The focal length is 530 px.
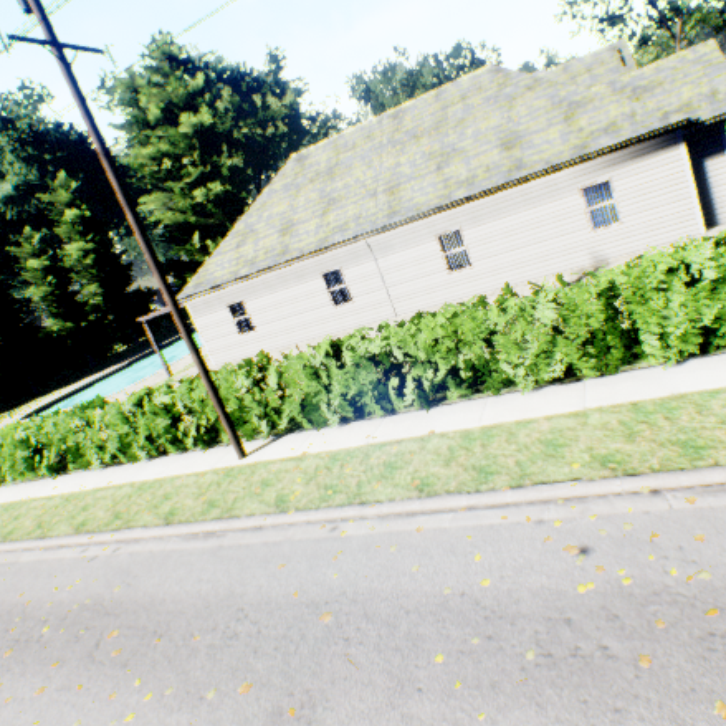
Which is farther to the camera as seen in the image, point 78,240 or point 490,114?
point 78,240

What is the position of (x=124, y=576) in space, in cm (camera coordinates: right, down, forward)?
(-392, 347, 927)

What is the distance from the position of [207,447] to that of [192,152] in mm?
41516

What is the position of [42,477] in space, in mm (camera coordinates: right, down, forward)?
(-9805, 3394, 17026)

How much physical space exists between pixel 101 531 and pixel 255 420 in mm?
3679

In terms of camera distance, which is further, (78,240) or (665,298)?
(78,240)

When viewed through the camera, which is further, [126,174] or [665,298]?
[126,174]

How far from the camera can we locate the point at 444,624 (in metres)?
5.65

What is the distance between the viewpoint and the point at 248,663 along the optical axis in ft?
20.5

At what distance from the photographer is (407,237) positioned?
1905 cm

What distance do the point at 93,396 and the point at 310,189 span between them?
23.6 metres

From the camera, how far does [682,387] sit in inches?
308

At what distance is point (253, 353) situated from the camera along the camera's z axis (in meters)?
23.9

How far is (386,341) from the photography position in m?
10.6

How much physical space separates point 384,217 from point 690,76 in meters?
10.7

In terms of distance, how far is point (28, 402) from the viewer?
38578 millimetres

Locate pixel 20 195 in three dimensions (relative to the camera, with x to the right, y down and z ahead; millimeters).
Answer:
(-30352, -15082, 47206)

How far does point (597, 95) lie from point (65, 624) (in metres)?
19.3

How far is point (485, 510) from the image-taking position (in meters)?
7.15

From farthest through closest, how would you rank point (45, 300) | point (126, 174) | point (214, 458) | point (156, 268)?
point (126, 174)
point (45, 300)
point (214, 458)
point (156, 268)

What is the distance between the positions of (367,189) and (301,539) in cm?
1561

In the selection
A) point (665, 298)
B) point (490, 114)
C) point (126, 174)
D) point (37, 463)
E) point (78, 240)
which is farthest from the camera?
point (126, 174)

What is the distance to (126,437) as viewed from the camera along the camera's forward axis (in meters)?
14.4
